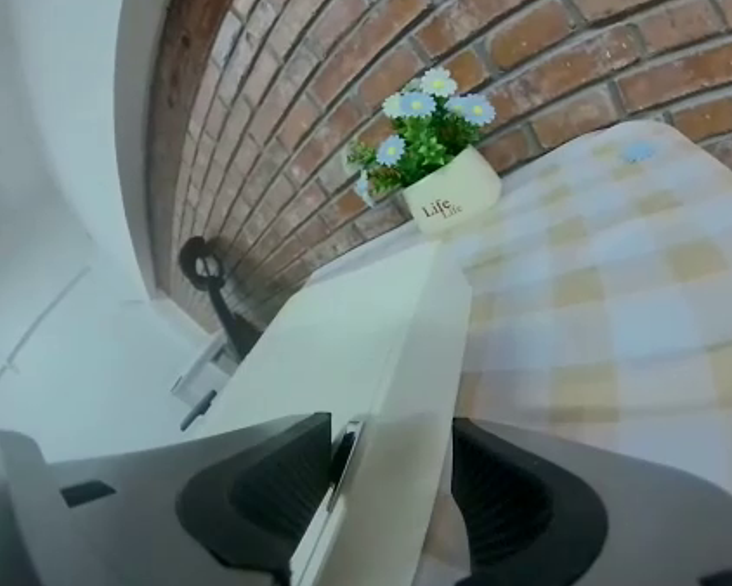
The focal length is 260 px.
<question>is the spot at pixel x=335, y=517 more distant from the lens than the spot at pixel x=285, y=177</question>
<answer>No</answer>
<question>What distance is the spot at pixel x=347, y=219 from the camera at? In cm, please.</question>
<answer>About 54.3cm.</answer>
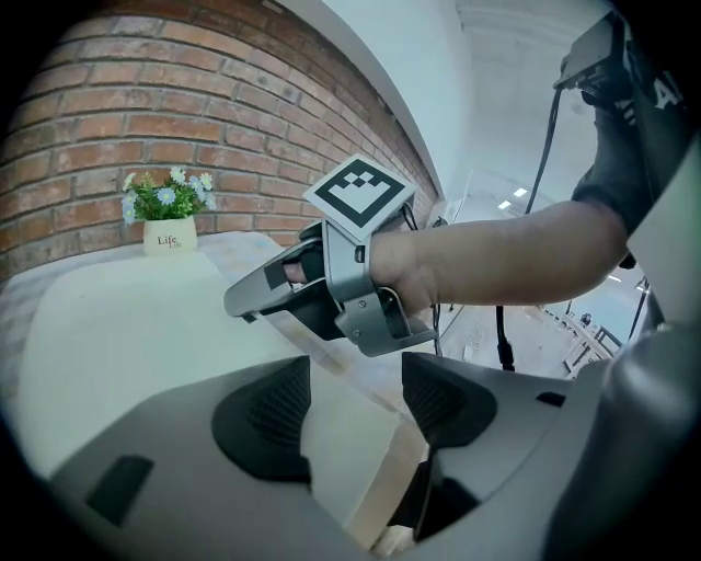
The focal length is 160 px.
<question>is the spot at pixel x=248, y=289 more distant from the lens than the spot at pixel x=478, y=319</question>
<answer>No</answer>
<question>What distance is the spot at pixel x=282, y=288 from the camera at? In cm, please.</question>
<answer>About 12.2cm.</answer>
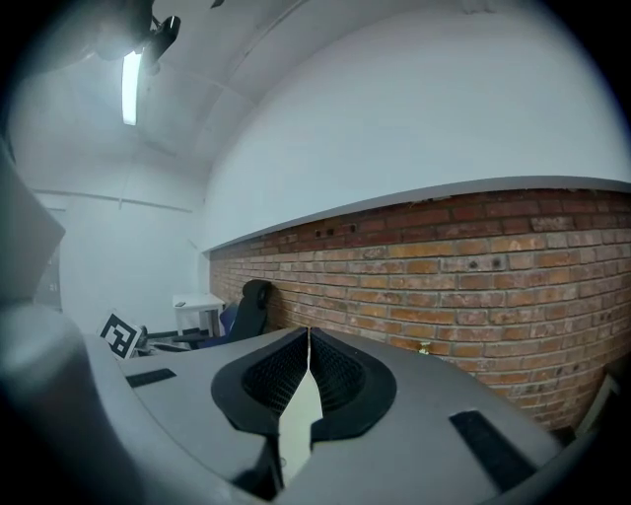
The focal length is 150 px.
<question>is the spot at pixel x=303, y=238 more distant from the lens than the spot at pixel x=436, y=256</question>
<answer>Yes</answer>
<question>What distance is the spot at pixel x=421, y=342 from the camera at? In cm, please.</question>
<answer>About 42.7cm.</answer>
